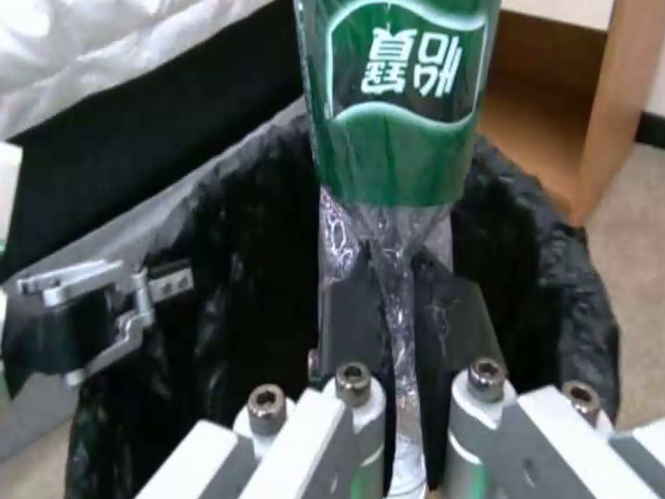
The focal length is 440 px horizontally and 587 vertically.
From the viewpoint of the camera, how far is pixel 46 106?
523 millimetres

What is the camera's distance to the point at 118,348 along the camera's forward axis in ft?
0.794

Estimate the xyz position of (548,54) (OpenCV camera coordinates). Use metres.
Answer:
(0.471, -0.318, 0.939)

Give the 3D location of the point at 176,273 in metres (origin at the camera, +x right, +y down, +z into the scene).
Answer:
(-0.098, 0.012, 0.278)

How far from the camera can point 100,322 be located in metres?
0.235

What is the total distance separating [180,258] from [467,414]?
240 millimetres

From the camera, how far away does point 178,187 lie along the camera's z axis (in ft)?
2.143

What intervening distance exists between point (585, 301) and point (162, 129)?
0.590 metres

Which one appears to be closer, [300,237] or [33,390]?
[300,237]

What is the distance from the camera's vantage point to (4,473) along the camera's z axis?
614 millimetres

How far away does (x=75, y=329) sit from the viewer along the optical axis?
22.0 centimetres

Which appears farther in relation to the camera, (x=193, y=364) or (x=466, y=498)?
(x=193, y=364)

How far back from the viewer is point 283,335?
1.166 ft

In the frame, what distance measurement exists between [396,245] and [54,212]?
58.9cm

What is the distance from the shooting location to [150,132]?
24.50 inches

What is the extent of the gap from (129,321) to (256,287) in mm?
104

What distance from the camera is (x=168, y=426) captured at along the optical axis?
29.7 centimetres

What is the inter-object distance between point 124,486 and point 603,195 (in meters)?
0.864

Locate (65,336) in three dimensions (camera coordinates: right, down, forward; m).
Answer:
(-0.130, 0.032, 0.217)

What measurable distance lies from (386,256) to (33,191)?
1.896ft

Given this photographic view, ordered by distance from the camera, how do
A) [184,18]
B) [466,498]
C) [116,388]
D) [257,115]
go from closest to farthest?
[466,498] → [116,388] → [184,18] → [257,115]

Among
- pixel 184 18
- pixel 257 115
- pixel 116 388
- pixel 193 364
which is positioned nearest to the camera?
pixel 116 388

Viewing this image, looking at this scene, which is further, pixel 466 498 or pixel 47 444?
pixel 47 444
